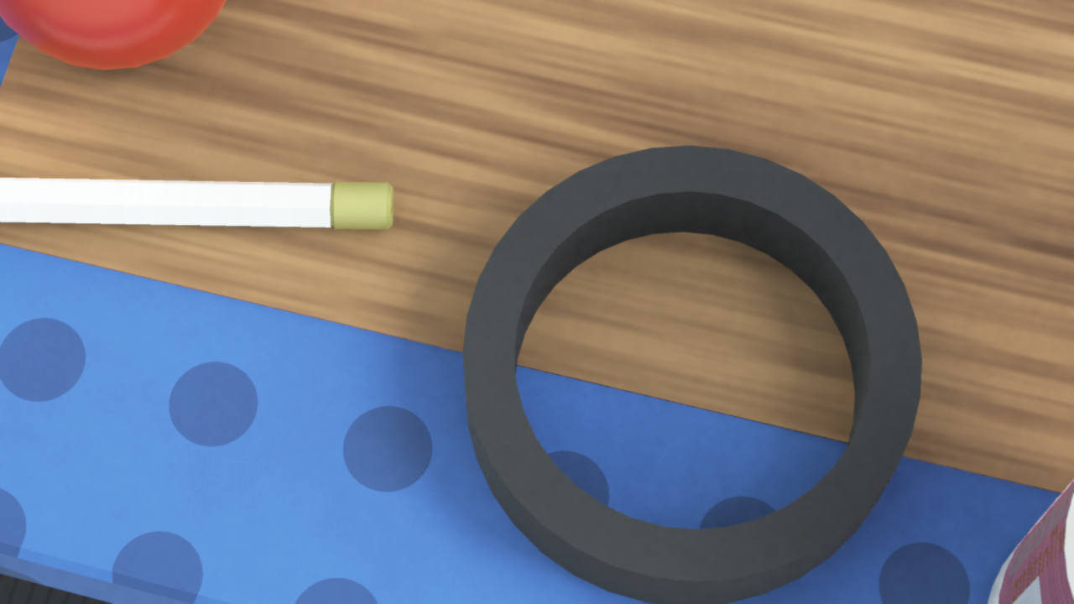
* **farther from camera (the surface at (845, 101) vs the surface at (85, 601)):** The surface at (85, 601)
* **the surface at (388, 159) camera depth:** 526 mm
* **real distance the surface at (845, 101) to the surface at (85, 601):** 933 mm
